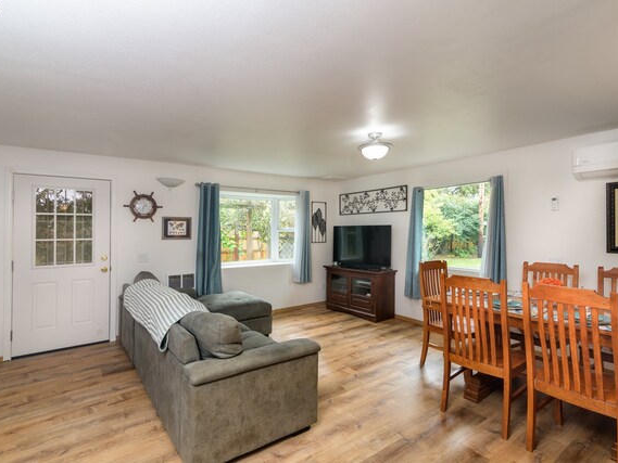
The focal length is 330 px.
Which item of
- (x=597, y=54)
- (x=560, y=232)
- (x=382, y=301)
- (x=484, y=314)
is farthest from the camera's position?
(x=382, y=301)

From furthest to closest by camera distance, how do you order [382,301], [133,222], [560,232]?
[382,301] > [133,222] > [560,232]

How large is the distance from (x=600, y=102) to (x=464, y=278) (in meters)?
1.60

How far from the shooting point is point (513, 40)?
64.9 inches

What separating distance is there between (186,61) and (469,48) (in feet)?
4.87

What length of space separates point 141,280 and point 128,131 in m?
1.62

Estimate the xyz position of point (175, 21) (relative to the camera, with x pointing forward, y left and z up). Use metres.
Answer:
(1.43, 0.59, 0.92)

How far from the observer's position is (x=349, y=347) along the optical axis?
12.9 ft

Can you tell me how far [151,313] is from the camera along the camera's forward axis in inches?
97.3

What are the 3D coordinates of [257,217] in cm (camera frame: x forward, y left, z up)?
(548, 85, 23)

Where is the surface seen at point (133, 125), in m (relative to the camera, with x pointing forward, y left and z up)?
(2.83, 1.53, 0.92)

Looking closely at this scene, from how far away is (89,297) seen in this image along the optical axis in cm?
392

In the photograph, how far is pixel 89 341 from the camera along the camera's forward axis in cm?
393

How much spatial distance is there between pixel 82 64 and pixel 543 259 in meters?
4.38

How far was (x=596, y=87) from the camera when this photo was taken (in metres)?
2.21

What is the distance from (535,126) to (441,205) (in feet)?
6.27

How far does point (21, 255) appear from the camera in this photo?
139 inches

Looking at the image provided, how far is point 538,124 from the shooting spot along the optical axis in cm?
296

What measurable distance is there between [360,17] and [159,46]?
38.6 inches

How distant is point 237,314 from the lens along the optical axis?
3960 mm

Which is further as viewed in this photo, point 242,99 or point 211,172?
point 211,172

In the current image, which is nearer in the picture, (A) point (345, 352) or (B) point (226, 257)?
(A) point (345, 352)

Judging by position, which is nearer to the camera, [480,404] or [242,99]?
[242,99]
